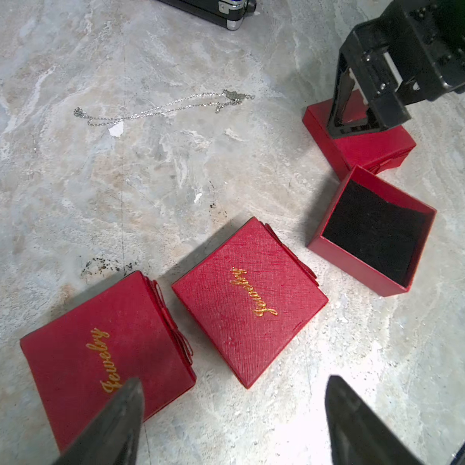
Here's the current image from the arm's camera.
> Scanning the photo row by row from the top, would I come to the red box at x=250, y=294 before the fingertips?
Yep.
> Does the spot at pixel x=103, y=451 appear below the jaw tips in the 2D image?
Yep.
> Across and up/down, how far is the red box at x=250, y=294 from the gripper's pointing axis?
It's 1.2 centimetres right and 3.4 centimetres down.
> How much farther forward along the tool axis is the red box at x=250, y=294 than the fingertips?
Looks like 9.2 centimetres.
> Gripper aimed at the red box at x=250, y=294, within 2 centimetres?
nope
